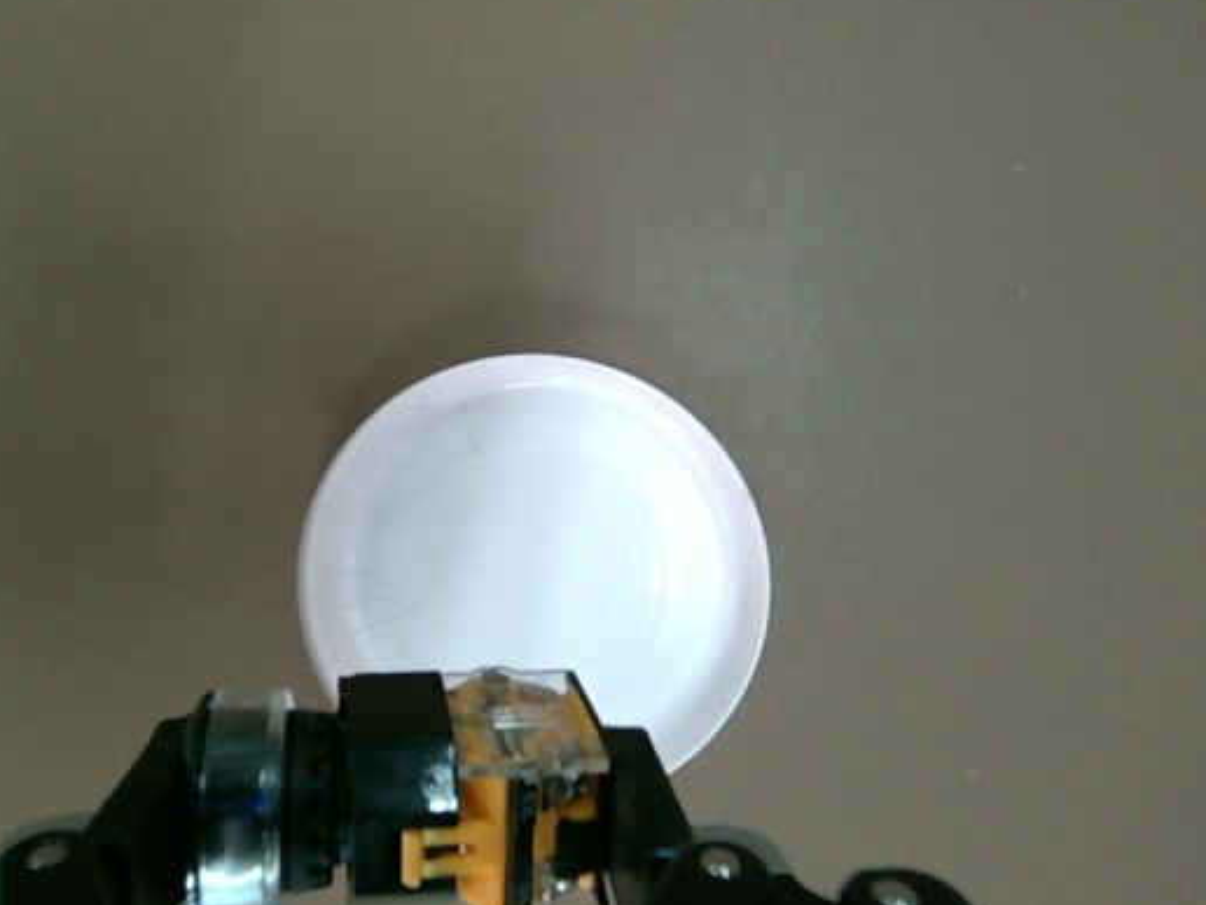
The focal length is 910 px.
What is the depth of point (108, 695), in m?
0.399
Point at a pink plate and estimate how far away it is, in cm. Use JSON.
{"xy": [534, 557], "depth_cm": 37.1}
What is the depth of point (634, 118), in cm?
35.4
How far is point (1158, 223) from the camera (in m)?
0.338
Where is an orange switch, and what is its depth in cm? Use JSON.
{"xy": [491, 803], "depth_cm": 13.1}
